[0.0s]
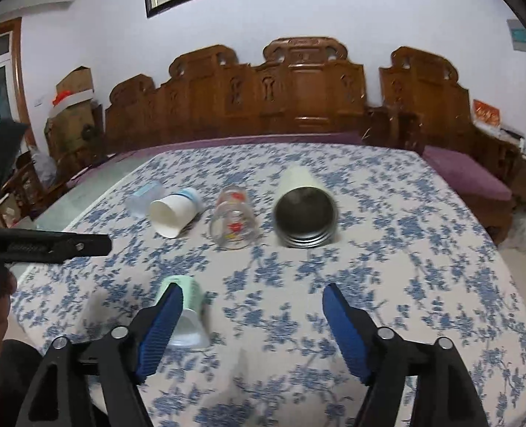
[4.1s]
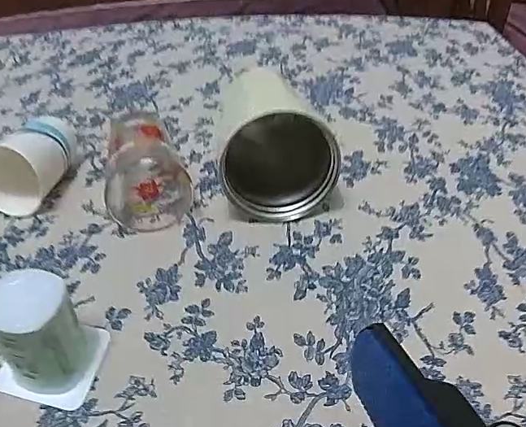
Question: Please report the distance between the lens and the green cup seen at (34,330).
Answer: Roughly 0.232 metres.

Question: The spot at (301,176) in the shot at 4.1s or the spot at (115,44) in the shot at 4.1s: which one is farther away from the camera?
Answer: The spot at (115,44) in the shot at 4.1s sits farther back.

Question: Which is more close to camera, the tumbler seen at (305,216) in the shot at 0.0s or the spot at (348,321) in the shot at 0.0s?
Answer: The spot at (348,321) in the shot at 0.0s is nearer.

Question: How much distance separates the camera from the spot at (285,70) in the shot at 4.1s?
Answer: 0.617 metres.

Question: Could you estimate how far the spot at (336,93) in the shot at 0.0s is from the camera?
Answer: That's 1.182 metres.

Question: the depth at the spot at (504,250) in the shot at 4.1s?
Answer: The depth is 0.358 metres.

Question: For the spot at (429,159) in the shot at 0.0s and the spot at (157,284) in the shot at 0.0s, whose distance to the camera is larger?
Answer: The spot at (429,159) in the shot at 0.0s is farther.

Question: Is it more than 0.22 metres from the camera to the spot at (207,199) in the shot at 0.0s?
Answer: Yes.

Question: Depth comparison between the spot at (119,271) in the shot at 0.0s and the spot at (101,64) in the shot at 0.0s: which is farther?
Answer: Probably the spot at (101,64) in the shot at 0.0s.

